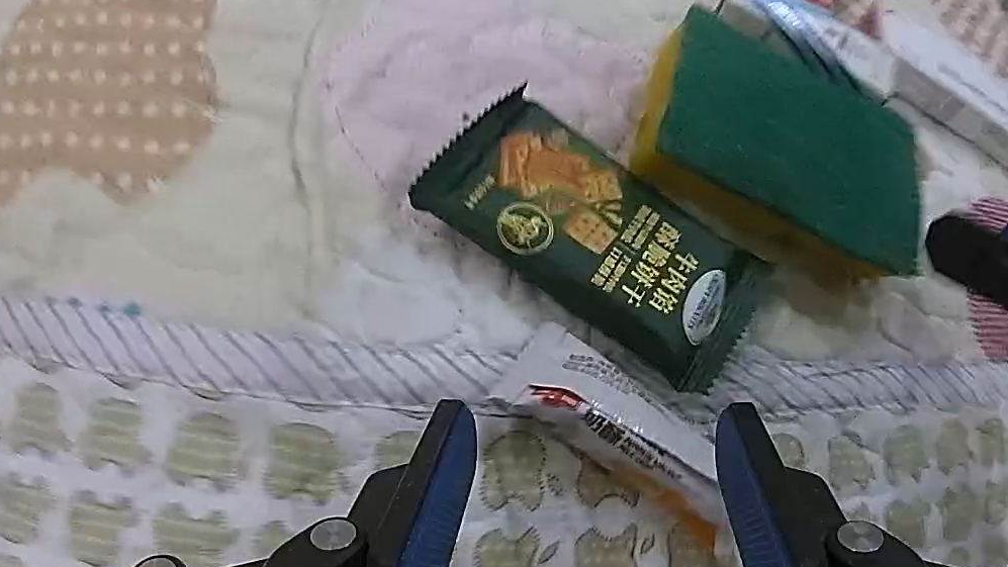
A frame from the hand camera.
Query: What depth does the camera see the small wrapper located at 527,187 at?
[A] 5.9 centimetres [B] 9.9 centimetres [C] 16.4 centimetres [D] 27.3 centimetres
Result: [C] 16.4 centimetres
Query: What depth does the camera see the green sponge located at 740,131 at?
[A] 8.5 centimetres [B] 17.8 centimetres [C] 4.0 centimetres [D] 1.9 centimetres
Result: [B] 17.8 centimetres
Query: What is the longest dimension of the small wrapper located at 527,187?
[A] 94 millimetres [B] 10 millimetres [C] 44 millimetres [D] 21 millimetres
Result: [A] 94 millimetres
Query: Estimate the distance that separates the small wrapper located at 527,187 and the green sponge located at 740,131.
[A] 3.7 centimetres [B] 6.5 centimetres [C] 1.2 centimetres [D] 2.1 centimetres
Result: [B] 6.5 centimetres
